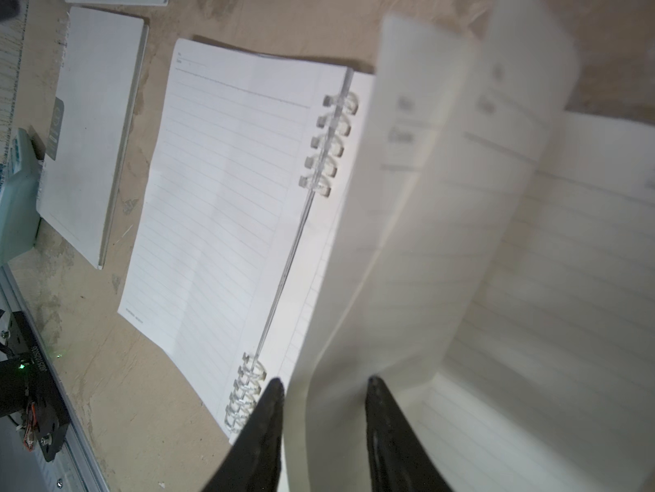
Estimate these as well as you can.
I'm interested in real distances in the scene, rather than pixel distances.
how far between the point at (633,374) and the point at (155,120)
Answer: 30.6 centimeters
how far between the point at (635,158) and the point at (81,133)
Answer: 40.7 centimeters
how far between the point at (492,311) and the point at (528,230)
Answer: 3.2 centimeters
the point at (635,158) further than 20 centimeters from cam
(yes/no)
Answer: no
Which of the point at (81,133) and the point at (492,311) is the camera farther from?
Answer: the point at (81,133)
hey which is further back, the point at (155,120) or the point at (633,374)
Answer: the point at (155,120)
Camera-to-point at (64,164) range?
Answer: 29.5 centimeters
